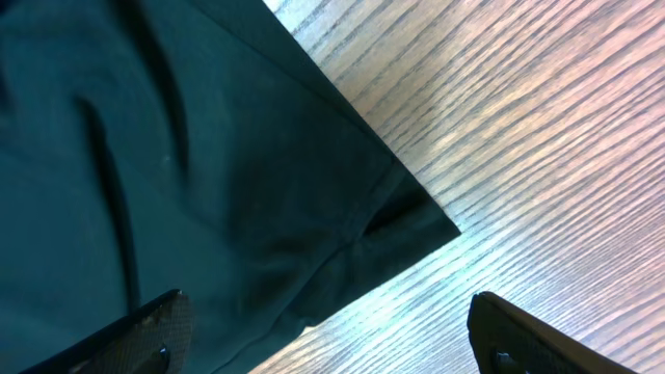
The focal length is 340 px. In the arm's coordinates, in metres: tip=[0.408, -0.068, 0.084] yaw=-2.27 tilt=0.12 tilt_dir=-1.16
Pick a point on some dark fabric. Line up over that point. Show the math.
Dark fabric: pixel (204, 180)
Spot straight below the gripper: (321, 197)
Offset right in the image ≈ -0.062 m
Offset up in the image ≈ 0.010 m
Image right, in the arm's axes = (cos(yaw), sin(yaw)) = (cos(-2.27), sin(-2.27)) = (-0.644, -0.765)
Image up, in the arm's axes = (-sin(yaw), cos(yaw)) = (0.765, -0.644)
Move = offset right · image right + offset up · image up = -0.062 · (-0.644, -0.765) + 0.010 · (0.765, -0.644) = (0.048, 0.041) m
Goal = tip + move = (0.408, -0.068) + (0.048, 0.041) = (0.456, -0.027) m
Distance to move = √(0.048² + 0.041²) = 0.063 m
Lined up before the move (within 0.02 m)? 0.063 ≥ 0.02, so no
